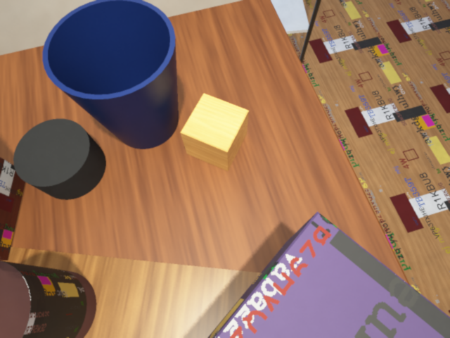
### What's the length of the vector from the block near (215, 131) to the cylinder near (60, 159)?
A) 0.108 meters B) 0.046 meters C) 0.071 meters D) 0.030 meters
A

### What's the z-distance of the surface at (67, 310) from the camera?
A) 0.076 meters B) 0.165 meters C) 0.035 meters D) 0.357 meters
B

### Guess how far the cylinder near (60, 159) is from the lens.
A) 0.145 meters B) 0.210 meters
B

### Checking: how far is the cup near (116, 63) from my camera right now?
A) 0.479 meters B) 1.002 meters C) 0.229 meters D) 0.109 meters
C

